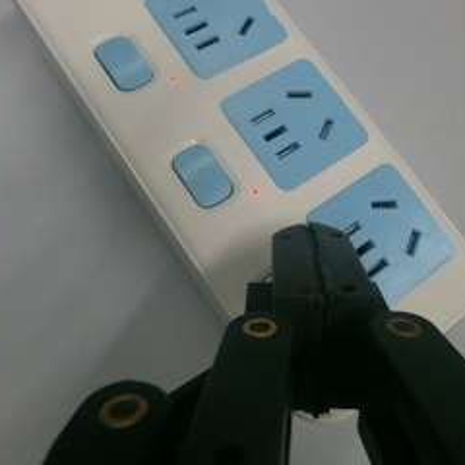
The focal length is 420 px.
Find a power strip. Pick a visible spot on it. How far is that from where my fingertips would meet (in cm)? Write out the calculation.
Where the fingertips would meet: at (303, 260), depth ~ 11.4 cm
Power strip: at (245, 136), depth ~ 12.4 cm
Forward = object depth - fingertip depth = 12.4 - 11.4 = 1.0 cm
Right of the fingertips ~ -1.6 cm
Down from the fingertips ~ -3.6 cm
Total distance = sqrt(forward**2 + right**2 + down**2) = sqrt(1.0**2 + (-1.6)**2 + (-3.6)**2) = 4.1 cm
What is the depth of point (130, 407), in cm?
5.6
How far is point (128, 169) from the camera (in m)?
0.12
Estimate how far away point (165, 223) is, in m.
0.12
